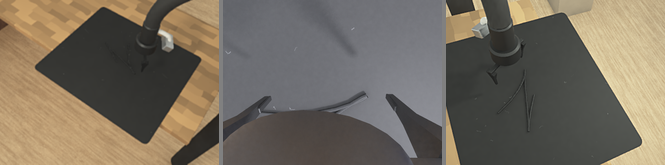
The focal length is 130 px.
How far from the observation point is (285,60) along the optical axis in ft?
0.481

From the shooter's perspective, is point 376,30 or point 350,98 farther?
point 350,98

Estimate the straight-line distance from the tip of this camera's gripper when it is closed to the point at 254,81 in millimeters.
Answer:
97

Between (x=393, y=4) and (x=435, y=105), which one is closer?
(x=393, y=4)

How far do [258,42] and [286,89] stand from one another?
58 mm

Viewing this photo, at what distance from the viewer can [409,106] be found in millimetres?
164

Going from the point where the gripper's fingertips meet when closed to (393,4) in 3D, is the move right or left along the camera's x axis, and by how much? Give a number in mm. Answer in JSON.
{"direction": "right", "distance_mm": 60}

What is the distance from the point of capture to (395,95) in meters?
0.159

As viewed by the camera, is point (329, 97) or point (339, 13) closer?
point (339, 13)

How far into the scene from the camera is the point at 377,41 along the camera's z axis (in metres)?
0.135

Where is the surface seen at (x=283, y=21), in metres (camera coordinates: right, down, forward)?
(-0.048, -0.059, 0.131)

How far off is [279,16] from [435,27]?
149 millimetres

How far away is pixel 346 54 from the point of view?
14.1cm

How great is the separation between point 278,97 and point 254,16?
90 mm

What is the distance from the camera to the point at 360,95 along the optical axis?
0.159 metres

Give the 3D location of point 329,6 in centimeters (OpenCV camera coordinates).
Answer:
(-0.3, -6.9, 12.4)

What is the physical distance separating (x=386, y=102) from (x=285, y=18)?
0.144m

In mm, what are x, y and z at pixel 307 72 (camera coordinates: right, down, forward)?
(-28, -11, 152)

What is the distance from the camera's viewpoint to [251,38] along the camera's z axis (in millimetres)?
139

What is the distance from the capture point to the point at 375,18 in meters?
0.126

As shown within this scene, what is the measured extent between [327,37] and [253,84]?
10.3cm

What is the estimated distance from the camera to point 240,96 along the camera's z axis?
0.169 metres

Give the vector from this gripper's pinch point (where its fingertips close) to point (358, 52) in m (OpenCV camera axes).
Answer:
(0.031, -0.044, 0.020)

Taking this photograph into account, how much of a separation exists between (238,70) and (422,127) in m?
0.180
